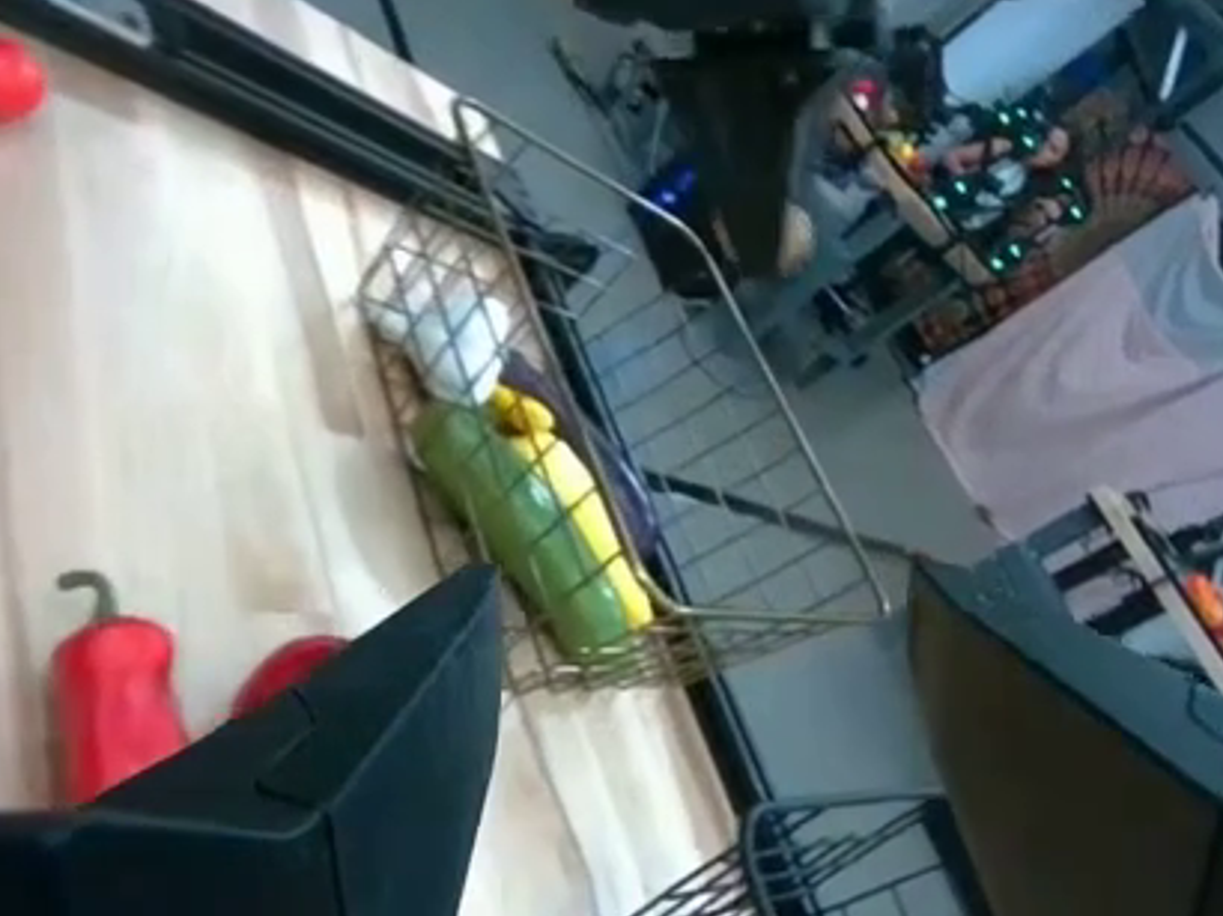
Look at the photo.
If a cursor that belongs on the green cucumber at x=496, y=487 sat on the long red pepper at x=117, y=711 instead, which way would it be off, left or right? Left
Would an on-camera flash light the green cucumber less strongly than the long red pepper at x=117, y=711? Yes
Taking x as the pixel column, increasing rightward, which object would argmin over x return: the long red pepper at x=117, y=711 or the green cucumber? The long red pepper
